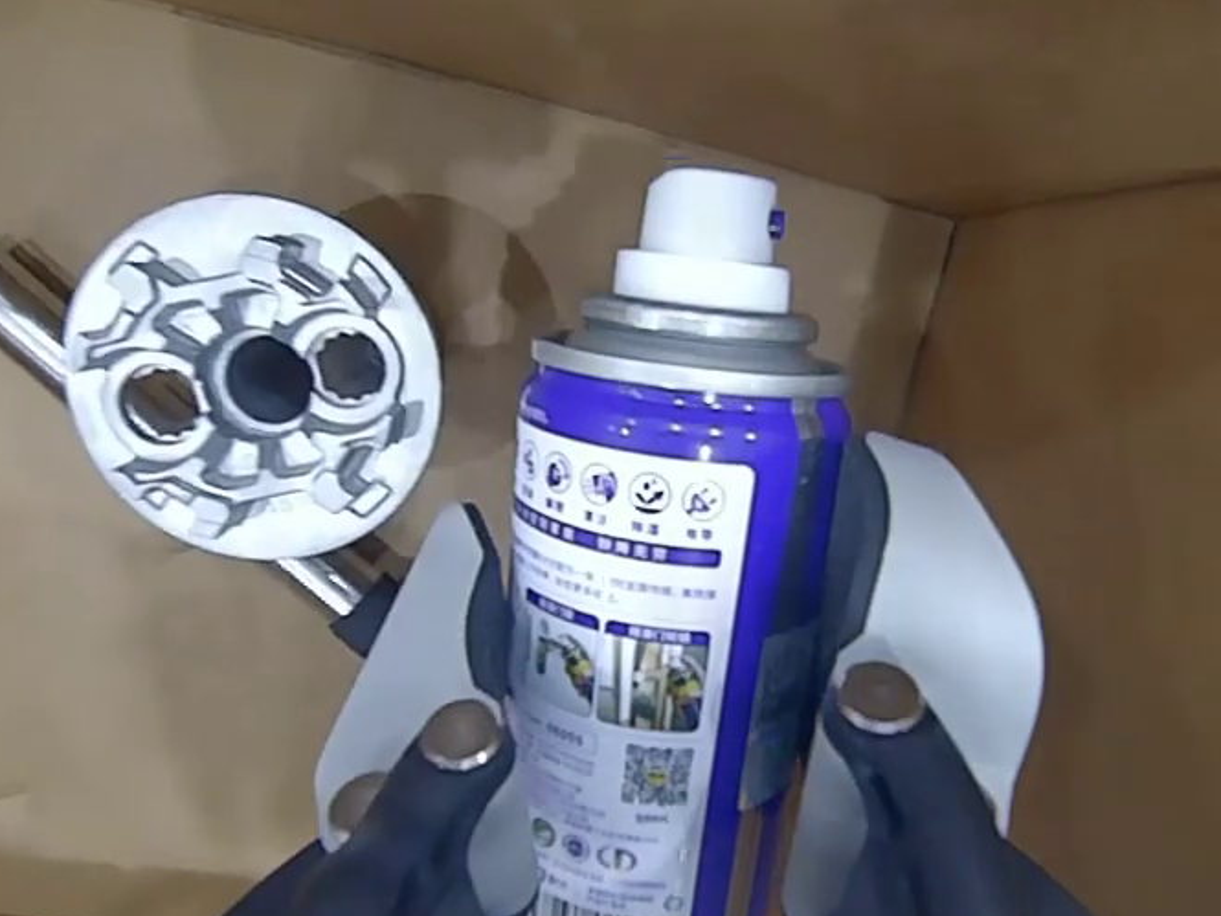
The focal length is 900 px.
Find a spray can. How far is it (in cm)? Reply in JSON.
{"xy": [685, 430], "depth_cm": 9.6}
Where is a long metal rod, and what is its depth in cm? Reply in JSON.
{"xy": [8, 289], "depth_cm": 16.4}
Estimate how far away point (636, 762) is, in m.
0.104
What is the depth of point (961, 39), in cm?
9.8
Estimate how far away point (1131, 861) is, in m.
0.123
